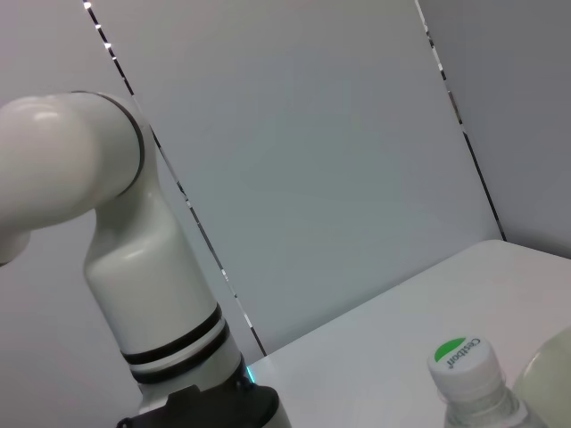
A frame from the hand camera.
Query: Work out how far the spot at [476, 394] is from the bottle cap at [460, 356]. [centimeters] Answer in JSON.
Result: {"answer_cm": 1.8}
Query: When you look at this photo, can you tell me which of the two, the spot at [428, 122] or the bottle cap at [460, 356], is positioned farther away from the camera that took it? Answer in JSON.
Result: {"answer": "spot at [428, 122]"}
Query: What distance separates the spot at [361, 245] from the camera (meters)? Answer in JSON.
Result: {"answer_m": 0.798}
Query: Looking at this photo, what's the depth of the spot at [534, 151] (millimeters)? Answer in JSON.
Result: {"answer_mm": 659}
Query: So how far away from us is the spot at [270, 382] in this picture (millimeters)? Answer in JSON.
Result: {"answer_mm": 696}
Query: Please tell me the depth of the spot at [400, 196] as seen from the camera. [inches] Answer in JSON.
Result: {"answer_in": 31.3}
